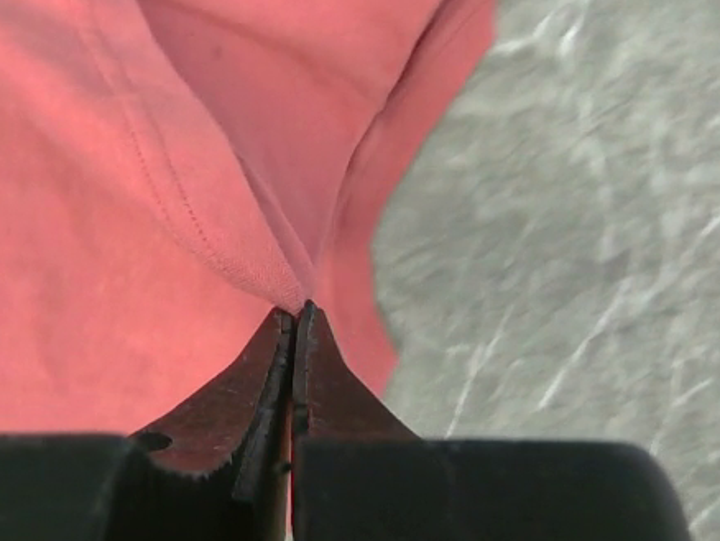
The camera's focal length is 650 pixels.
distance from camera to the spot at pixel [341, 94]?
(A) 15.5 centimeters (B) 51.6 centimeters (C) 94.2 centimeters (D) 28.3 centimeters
D
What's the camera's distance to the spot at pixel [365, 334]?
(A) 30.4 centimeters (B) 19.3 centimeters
A
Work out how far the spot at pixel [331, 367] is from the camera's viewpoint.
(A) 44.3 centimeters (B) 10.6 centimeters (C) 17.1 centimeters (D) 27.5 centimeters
B
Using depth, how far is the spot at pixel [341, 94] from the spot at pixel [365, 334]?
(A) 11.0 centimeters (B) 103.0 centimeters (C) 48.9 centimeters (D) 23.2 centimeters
A
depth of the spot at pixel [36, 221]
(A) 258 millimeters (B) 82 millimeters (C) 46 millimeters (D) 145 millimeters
A
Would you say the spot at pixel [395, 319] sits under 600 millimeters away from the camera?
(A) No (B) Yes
B
